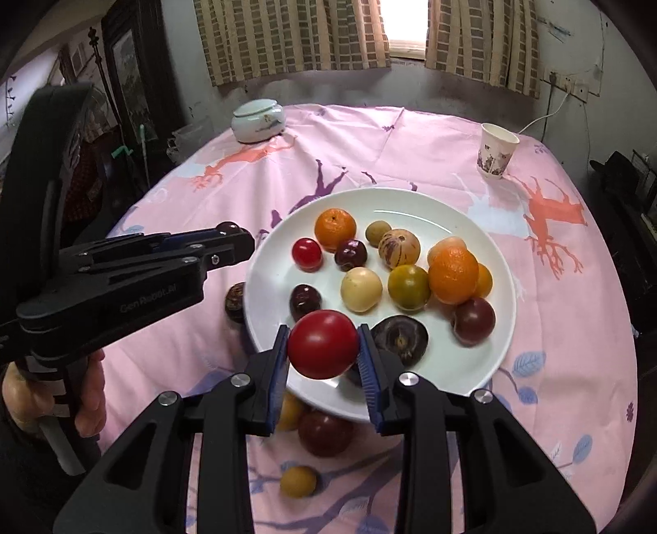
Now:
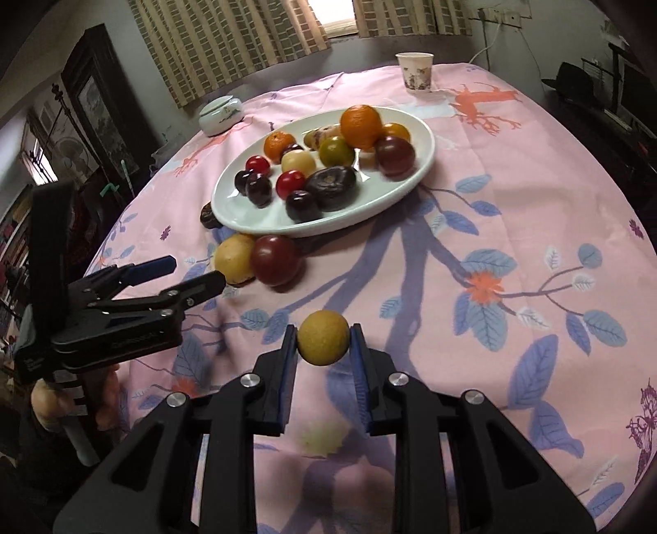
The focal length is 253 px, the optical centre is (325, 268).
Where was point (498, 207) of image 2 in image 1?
[537, 395]
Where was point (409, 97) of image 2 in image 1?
[481, 183]
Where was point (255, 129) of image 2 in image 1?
[297, 159]
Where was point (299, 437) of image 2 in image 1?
out of view
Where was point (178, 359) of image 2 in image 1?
[204, 478]
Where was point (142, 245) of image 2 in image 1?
hidden
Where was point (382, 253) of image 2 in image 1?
hidden
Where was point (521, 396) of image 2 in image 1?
out of view
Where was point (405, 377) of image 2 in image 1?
on the gripper
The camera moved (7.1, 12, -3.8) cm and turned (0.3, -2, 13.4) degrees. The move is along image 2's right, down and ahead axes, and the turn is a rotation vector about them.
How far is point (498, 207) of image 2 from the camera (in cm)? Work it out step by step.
Same point in image 1: (537, 395)
Lens distortion: too large to triangulate
Depth by eye ≈ 17.6 cm
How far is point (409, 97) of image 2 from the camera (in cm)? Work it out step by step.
Same point in image 1: (481, 183)
Lens distortion: too large to triangulate
Depth by eye ≈ 36.4 cm
